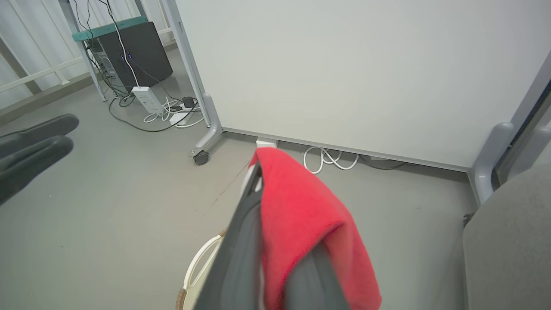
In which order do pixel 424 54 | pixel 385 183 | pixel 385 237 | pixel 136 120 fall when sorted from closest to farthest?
pixel 424 54, pixel 385 237, pixel 385 183, pixel 136 120

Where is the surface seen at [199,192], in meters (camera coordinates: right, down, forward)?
(-0.278, 0.144, 0.782)

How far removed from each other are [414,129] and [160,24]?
109.63 inches

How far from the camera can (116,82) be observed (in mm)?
1585

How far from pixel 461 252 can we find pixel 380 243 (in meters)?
0.191

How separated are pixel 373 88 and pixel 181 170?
0.781 m

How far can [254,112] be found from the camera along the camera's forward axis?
82.7 cm

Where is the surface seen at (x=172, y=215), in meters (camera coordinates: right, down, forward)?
(-0.349, 0.213, 0.717)

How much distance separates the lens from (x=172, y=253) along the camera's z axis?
1.994 ft

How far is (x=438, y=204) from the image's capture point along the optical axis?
614 millimetres

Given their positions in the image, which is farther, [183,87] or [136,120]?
[183,87]

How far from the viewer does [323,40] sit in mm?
559

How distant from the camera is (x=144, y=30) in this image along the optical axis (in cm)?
159.0

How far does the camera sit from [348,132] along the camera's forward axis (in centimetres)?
70.2

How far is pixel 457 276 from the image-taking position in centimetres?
46.5

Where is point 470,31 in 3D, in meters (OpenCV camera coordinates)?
(0.414, -0.258, 0.420)

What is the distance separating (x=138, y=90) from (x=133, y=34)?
0.689 metres

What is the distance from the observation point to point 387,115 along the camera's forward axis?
23.99 inches

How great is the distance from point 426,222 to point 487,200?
220mm

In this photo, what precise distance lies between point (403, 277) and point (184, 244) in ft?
1.944

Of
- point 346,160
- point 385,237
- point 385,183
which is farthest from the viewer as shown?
point 346,160

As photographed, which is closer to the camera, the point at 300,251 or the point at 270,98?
the point at 300,251

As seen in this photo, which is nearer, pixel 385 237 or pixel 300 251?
pixel 300 251
